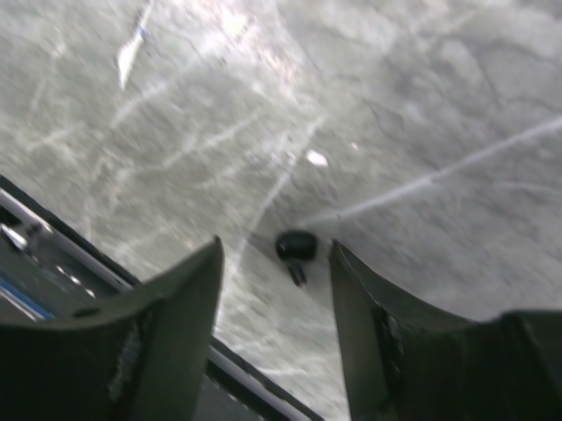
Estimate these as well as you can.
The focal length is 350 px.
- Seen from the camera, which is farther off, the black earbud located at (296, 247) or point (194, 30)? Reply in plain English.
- It's the black earbud located at (296, 247).
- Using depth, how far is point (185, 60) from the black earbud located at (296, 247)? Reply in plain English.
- It comes to 3.4 inches.
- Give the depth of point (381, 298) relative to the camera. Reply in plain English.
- Roughly 3.4 inches from the viewpoint.
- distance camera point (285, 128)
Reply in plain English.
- Roughly 5.2 inches.
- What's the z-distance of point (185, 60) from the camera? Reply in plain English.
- Close to 5.2 inches.
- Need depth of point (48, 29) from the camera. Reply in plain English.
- I'd say 5.7 inches.
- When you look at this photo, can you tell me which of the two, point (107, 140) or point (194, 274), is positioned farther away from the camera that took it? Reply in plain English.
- The farther one is point (107, 140).
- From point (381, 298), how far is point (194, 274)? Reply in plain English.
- I get 2.2 inches.
